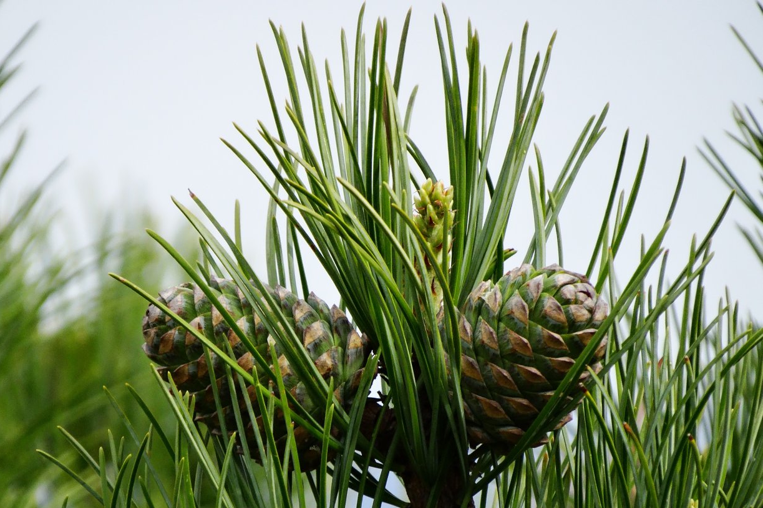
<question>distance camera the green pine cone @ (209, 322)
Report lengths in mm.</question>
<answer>Depth: 404 millimetres.</answer>
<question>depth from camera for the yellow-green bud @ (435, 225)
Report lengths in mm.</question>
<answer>Roughly 424 millimetres from the viewpoint.</answer>
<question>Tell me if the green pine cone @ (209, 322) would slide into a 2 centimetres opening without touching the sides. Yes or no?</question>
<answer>No.</answer>
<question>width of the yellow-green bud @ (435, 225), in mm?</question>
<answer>Approximately 12 millimetres.</answer>
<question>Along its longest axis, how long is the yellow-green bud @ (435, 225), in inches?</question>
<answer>Estimated 1.6 inches.</answer>
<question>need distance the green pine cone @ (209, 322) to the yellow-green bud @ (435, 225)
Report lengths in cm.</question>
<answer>Roughly 8.2 centimetres in a straight line.</answer>
